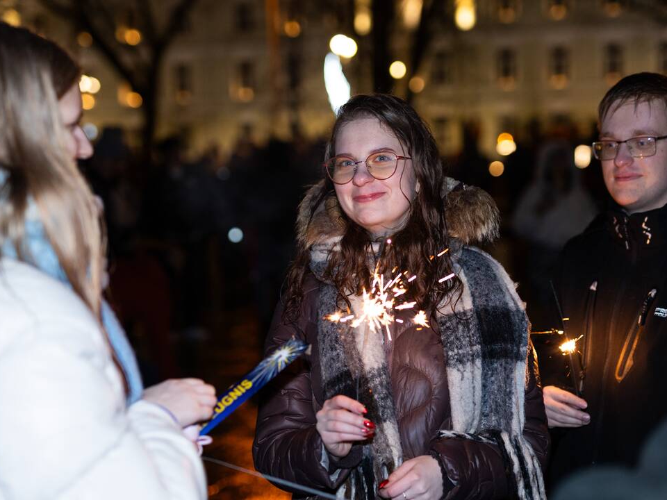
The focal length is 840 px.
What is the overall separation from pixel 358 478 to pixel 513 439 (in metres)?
0.51

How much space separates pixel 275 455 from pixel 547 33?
5486 cm

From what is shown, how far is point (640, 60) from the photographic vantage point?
52317 mm

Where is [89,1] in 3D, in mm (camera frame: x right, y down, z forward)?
(-5519, -5645, 19070)

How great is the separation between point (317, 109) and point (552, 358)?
48429 millimetres

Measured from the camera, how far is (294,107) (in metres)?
32.4

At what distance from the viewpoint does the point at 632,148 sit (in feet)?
11.0

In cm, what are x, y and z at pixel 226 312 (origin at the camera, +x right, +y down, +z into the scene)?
(-173, 101, 1359)

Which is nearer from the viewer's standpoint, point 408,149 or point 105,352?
point 105,352

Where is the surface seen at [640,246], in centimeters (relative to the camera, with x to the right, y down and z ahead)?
(121, -1, 333)

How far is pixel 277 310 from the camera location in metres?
3.06

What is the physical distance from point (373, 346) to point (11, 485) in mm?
1353

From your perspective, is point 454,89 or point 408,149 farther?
point 454,89

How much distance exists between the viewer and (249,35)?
55745 millimetres

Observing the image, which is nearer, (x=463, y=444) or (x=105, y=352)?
(x=105, y=352)

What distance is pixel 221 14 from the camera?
5572 cm

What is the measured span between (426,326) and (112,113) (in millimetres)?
56943

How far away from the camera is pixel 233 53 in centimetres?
5617

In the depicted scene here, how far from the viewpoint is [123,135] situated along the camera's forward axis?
8706mm

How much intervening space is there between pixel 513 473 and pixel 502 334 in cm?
44

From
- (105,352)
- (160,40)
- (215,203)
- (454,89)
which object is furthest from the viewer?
(454,89)

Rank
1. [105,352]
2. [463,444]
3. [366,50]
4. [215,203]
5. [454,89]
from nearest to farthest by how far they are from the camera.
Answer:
1. [105,352]
2. [463,444]
3. [215,203]
4. [366,50]
5. [454,89]

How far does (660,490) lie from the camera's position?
3.04m
